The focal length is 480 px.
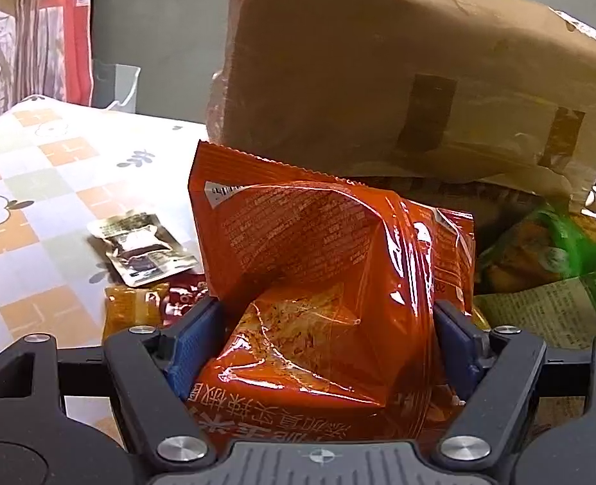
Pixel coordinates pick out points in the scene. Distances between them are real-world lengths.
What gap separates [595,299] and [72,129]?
0.52 meters

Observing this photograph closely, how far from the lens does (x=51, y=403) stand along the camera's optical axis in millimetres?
70

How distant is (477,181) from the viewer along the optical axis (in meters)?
0.31

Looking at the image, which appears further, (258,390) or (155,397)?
(258,390)

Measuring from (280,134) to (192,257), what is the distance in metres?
0.12

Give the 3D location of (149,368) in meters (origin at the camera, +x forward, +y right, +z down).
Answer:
(0.086, -0.028, 0.024)

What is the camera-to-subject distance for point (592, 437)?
57mm

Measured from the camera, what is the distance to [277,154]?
0.29m

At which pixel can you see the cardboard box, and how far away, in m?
(410, 80), 0.264 m

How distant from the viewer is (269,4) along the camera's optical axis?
235 mm

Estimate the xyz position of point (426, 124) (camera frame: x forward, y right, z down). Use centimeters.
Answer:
(28.2, 7.9, -7.2)

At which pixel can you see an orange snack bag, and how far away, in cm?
(326, 273), 13.4 cm

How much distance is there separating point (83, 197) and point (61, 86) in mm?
413

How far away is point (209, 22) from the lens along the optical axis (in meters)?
1.36

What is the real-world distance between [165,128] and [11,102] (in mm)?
254

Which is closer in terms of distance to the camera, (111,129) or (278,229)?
(278,229)

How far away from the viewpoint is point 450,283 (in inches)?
5.86

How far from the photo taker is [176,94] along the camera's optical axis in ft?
4.88
